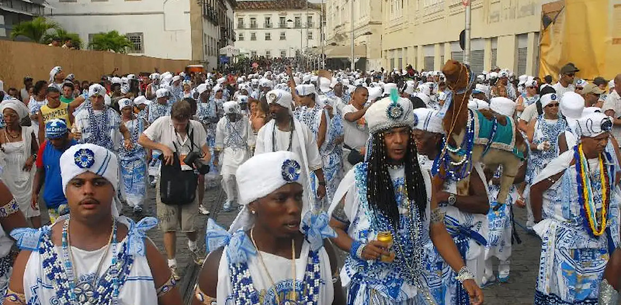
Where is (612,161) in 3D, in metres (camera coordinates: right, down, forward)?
(2.33, 0.07, 4.80)

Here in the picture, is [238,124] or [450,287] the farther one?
[238,124]

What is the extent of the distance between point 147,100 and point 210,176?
2.92 metres

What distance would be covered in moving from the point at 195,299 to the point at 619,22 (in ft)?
59.5

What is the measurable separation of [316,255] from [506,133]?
2450mm

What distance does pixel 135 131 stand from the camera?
1116 centimetres

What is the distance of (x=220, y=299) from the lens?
8.86 ft

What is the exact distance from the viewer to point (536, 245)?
7977mm

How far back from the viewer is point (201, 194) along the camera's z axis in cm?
843

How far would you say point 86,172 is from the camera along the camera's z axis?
293cm

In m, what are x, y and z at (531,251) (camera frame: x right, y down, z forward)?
(2.74, 1.22, 7.71)

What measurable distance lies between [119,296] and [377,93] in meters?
7.96

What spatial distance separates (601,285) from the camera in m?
4.50

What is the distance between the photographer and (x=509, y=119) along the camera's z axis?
475 cm

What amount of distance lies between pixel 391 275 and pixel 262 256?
104 cm

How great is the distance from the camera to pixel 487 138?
4.59 meters

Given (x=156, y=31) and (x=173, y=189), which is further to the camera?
(x=156, y=31)

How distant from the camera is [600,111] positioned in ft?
15.6

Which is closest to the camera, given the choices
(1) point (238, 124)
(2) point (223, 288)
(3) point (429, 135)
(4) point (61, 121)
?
(2) point (223, 288)

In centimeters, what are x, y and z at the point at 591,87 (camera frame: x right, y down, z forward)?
(541, -124, 1199)

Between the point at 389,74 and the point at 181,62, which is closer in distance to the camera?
the point at 389,74

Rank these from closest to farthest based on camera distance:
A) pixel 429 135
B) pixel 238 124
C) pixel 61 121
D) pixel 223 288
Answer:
1. pixel 223 288
2. pixel 429 135
3. pixel 61 121
4. pixel 238 124

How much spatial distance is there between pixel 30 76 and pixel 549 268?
16.7m
